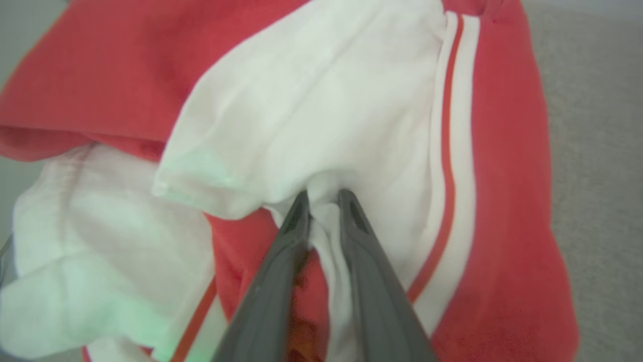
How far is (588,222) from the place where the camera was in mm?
102

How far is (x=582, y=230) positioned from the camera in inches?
3.99

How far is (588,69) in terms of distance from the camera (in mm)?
130

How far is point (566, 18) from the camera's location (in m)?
0.149

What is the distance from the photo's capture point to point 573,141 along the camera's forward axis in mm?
115

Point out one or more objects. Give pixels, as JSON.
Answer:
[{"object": "garment", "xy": [351, 101]}]

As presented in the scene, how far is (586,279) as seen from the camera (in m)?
0.095

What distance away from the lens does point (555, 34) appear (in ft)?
0.470

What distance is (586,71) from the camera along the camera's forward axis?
0.130 meters
